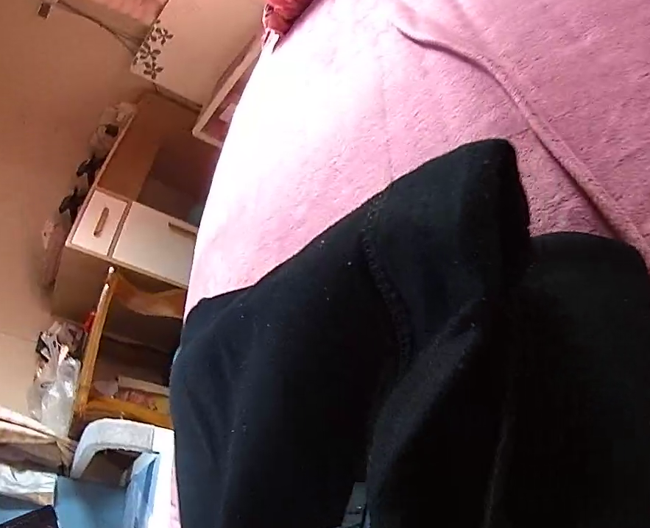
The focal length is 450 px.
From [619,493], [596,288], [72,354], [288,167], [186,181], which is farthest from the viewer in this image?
[186,181]

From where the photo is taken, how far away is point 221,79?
183.3 centimetres

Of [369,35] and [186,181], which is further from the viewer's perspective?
[186,181]

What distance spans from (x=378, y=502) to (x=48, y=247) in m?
1.974

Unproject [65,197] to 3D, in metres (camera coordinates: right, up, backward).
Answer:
(-1.298, 0.404, -1.985)

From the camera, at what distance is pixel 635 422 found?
0.086 m

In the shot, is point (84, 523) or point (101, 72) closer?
point (84, 523)

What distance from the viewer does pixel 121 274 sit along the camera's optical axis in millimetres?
1529

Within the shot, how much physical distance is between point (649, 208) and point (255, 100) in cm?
72.7

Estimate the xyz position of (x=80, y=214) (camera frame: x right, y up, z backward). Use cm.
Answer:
(-90.5, 23.2, -150.2)

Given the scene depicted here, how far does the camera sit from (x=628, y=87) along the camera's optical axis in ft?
0.455

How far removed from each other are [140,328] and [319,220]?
58.59 inches

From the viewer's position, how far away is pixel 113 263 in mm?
1498

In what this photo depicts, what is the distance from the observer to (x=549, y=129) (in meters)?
0.162

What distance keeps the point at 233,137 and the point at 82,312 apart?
132.7cm

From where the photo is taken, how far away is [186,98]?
76.39 inches

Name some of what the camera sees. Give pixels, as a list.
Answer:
- black pants [424, 333]

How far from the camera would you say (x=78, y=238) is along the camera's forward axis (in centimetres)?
145.4
